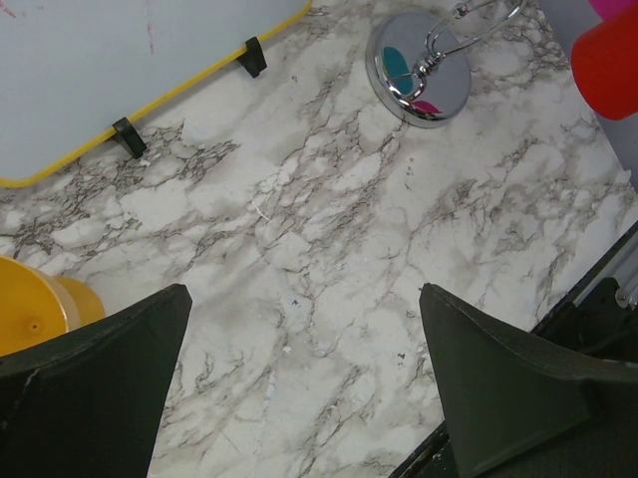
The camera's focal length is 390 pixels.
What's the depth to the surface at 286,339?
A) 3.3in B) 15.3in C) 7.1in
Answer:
B)
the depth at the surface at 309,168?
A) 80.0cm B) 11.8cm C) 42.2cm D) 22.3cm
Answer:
C)
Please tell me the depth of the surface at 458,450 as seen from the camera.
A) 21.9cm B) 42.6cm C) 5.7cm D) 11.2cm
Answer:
D)
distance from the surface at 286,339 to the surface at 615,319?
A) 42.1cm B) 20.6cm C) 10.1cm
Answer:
A)
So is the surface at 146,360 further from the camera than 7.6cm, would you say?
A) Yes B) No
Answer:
A)
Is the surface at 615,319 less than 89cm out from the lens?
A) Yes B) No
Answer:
A)
